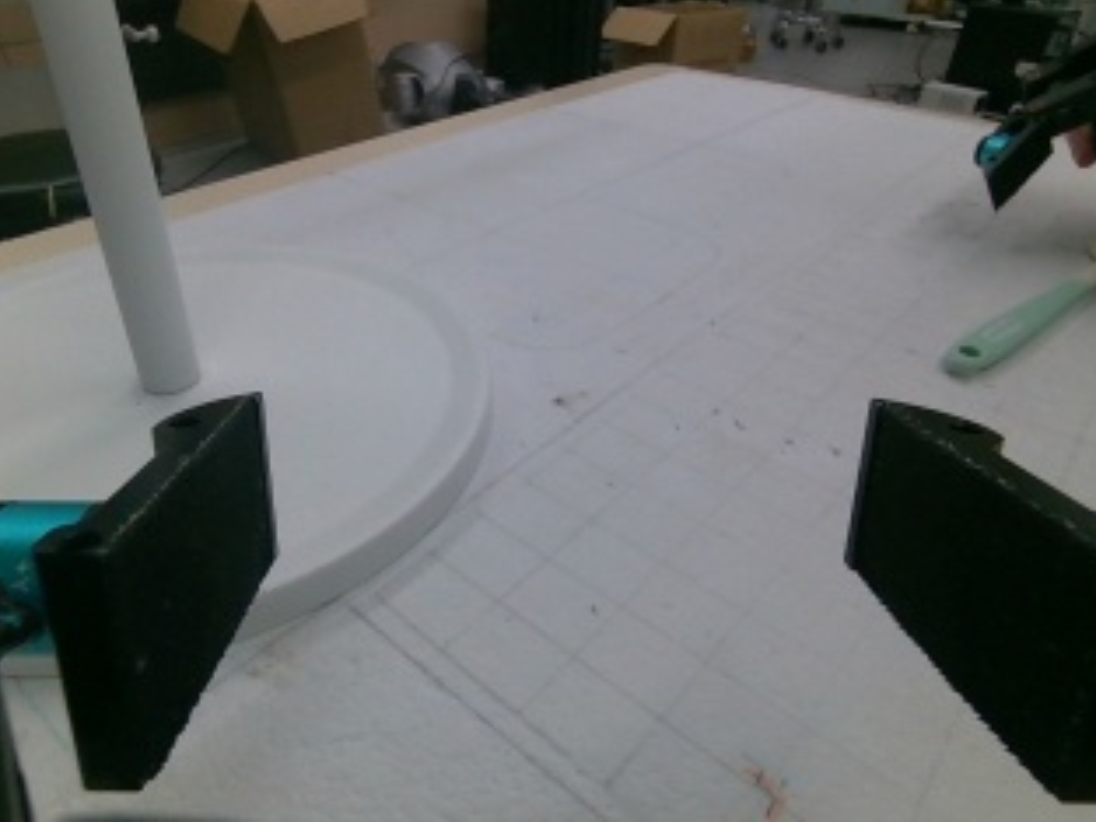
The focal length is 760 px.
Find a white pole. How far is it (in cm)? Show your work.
Position in the image: (127, 239)
Opposite edges: (87, 192), (151, 174)
Size in the image = sqrt((151 - 87)^2 + (192 - 174)^2) = 66 px
Actual size: about 1.7 cm
Distance from the camera = focal length * actual size / size in the image = 760 * 1.7 / 66 = 19.6 cm
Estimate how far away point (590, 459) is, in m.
0.24
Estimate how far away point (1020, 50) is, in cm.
252.3
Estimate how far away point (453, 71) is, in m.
2.50
